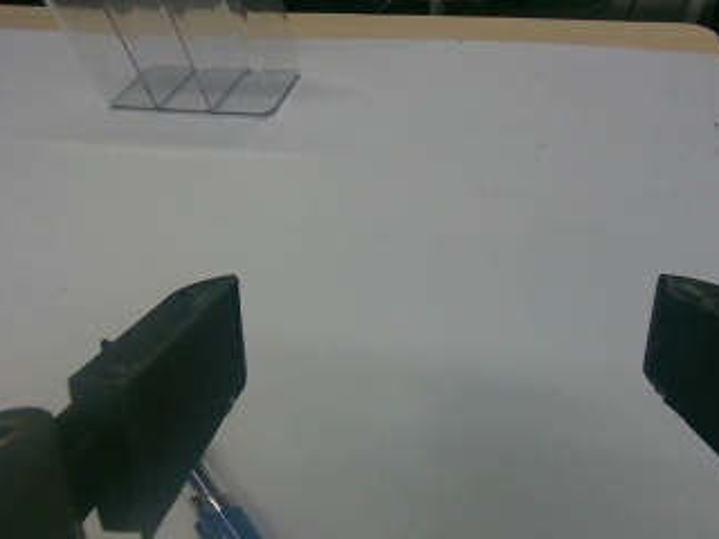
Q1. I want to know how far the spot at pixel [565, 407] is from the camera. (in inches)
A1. about 6.8 inches

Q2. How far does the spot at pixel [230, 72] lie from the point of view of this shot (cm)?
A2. about 30.3 centimeters

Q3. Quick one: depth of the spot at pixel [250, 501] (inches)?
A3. about 6.6 inches

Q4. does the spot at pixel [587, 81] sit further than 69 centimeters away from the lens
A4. no

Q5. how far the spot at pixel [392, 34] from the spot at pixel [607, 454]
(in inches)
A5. about 14.5 inches

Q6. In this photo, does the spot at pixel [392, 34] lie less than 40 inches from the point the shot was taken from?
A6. yes

